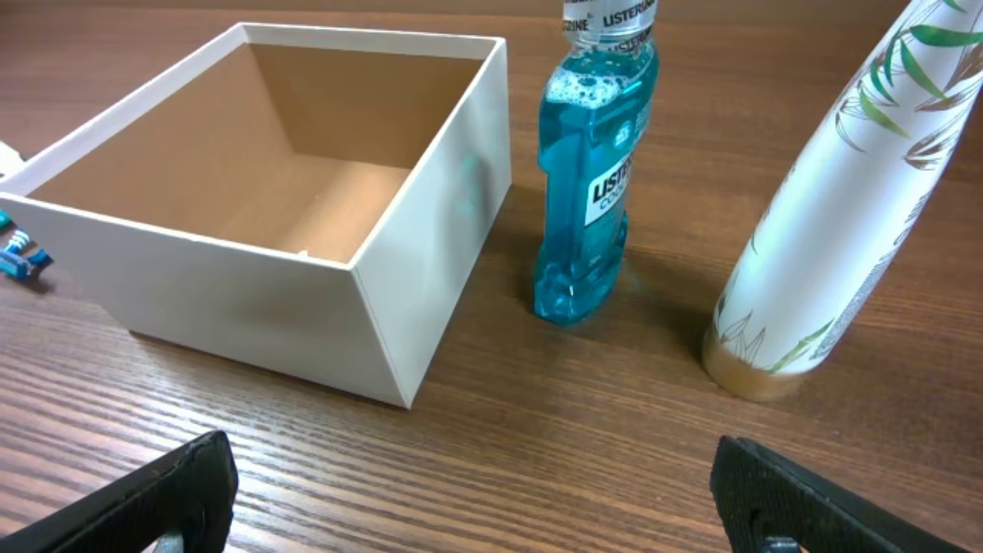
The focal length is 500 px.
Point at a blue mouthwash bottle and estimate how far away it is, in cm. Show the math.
Position in the image: (595, 171)
Edges: (539, 150), (630, 166)
Size in pixels = sqrt((630 - 539)**2 + (166 - 150)**2) = 92 px
Actual size ~ 3.9 cm
Depth = focal length * actual size / size in pixels = 500 * 3.9 / 92 = 21.2 cm
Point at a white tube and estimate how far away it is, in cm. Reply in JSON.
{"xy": [837, 217], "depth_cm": 16.0}
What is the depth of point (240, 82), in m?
0.329
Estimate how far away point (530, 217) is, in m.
0.329
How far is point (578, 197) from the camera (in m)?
0.209
